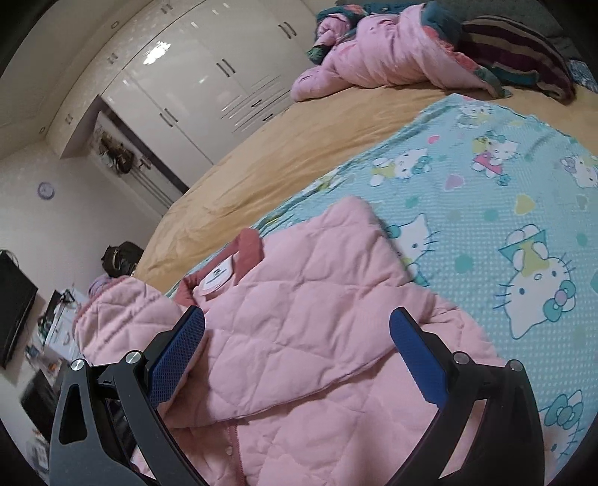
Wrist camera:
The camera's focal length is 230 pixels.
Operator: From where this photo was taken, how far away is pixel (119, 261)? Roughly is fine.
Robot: The distance between the lens and pixel (119, 261) is 173 cm.
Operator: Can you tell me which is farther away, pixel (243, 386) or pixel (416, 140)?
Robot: Given pixel (243, 386) and pixel (416, 140), the farther one from the lens is pixel (416, 140).
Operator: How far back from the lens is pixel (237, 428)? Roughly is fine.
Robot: Along the camera's viewing axis, pixel (237, 428) is 19 cm out.
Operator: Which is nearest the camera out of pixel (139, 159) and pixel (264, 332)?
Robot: Of the two, pixel (139, 159) and pixel (264, 332), the one nearest the camera is pixel (264, 332).
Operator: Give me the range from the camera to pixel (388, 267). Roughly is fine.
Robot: In camera coordinates, pixel (388, 267) has a depth of 20 cm.
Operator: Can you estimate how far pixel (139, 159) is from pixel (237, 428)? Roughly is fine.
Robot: The real-world distance between pixel (237, 428) and pixel (139, 159) is approximately 298 cm.
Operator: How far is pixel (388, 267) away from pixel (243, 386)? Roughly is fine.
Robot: The segment joining pixel (388, 267) and pixel (243, 386) has a length of 19 cm.
